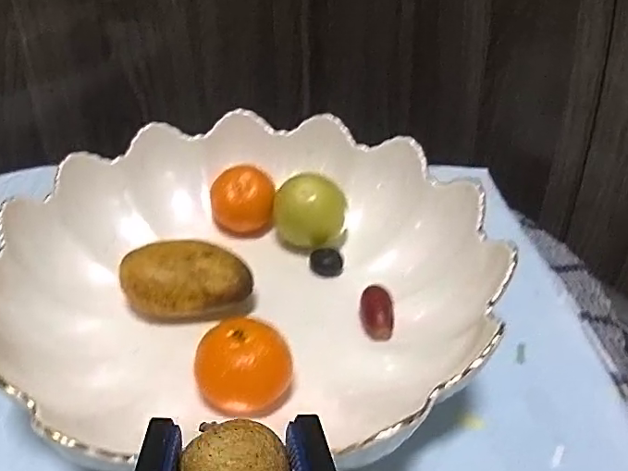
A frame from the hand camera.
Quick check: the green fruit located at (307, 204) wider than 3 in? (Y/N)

N

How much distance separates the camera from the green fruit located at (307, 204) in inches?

approximately 13.7 in

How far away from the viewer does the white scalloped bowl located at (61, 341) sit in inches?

approximately 12.2 in

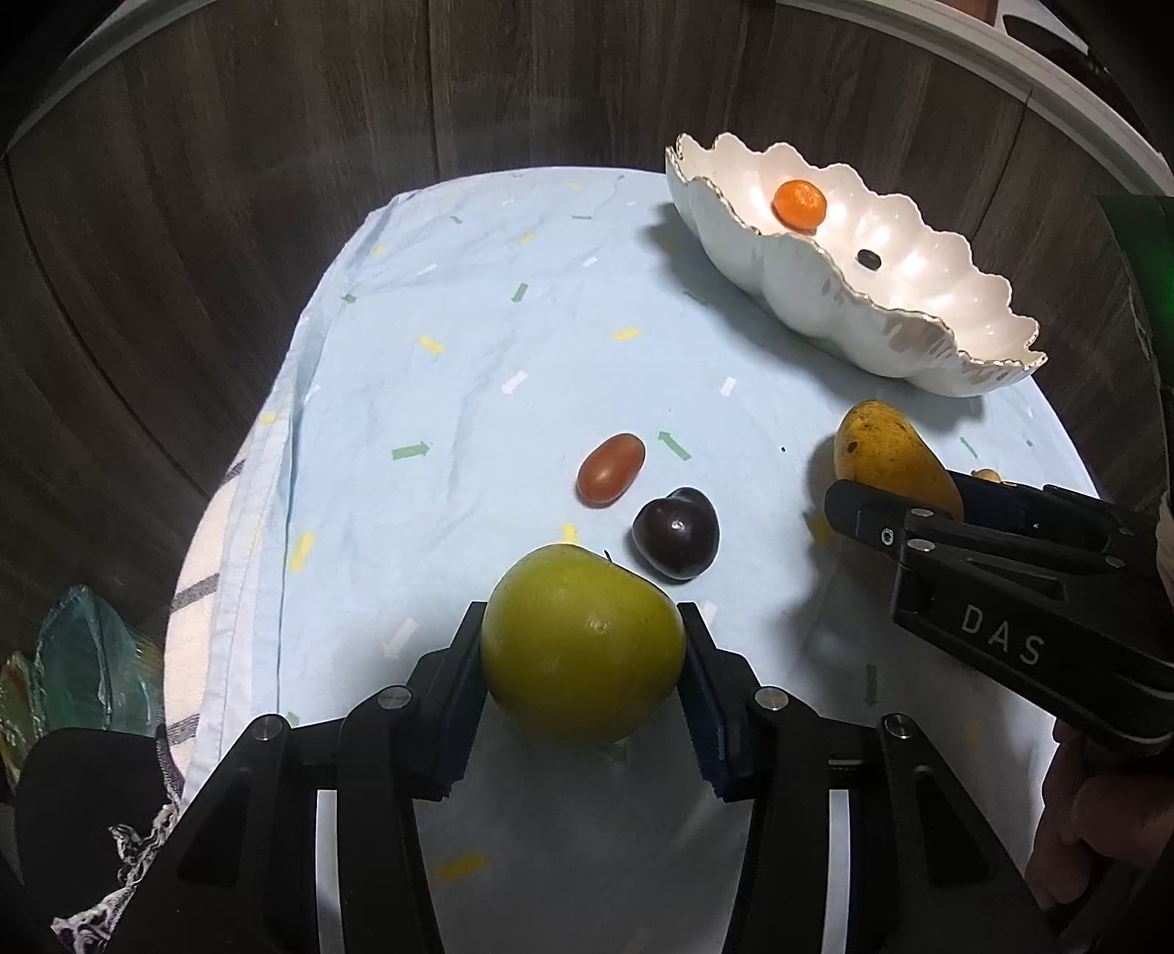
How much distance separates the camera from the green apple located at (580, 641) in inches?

approximately 3.2 in

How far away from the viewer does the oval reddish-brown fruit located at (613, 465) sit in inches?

approximately 6.0 in

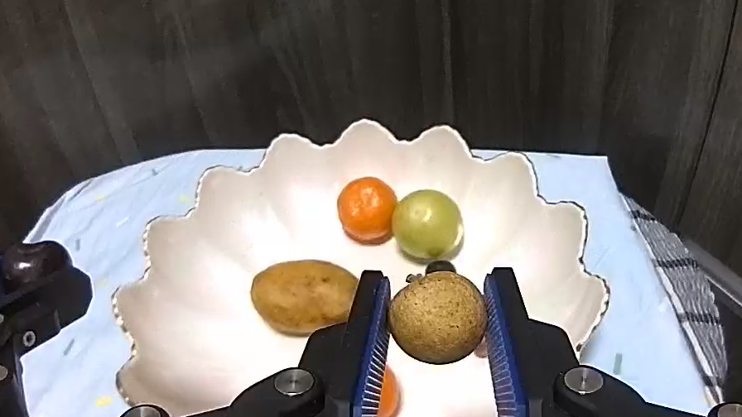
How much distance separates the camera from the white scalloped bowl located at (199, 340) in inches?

approximately 11.4 in

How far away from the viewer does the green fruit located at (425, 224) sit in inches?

approximately 13.2 in

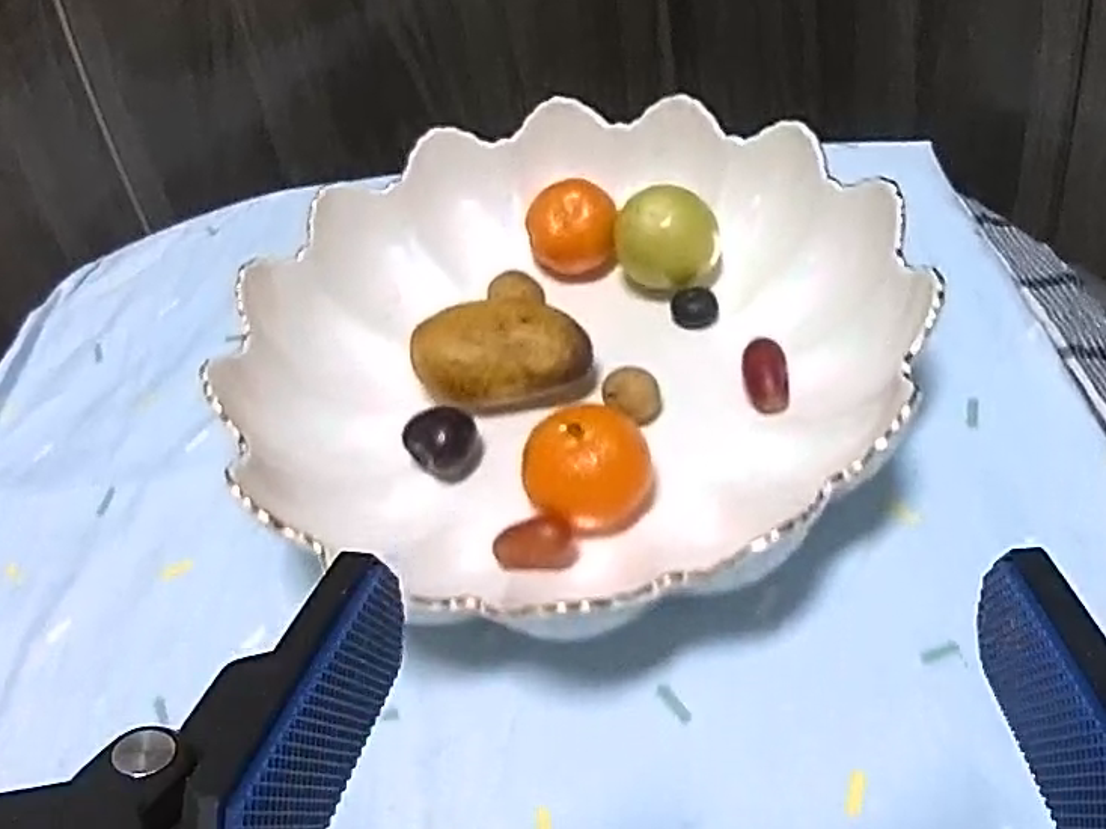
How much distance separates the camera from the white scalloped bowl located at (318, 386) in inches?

approximately 14.9 in

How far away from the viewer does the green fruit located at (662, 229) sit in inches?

approximately 16.2 in

